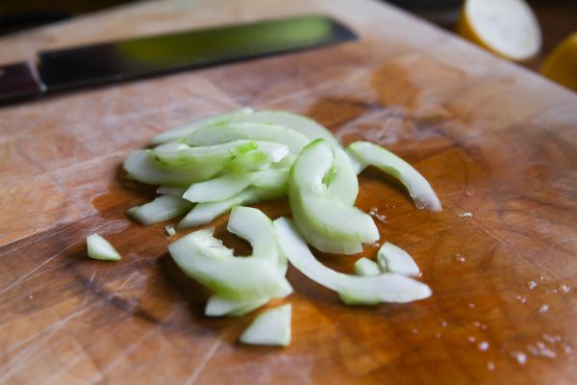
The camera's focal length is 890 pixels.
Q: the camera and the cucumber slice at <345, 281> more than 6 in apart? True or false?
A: True.
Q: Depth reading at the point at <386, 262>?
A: 10.7 in.
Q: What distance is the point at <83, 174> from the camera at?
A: 12.3 in.
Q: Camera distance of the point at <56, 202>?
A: 11.8 in.
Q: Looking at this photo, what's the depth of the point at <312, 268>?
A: 10.5 in.
